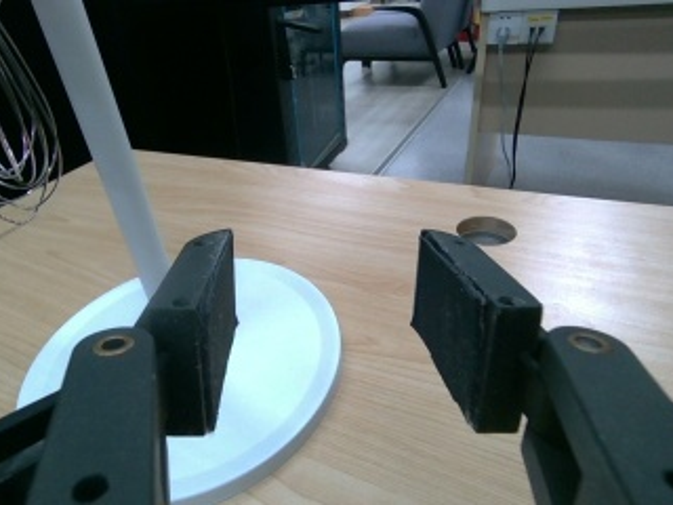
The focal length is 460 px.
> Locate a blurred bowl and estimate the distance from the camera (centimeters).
No blurred bowl in view.
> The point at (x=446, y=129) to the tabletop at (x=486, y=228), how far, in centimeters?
218.0
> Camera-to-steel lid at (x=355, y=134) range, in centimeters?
Not in the image.
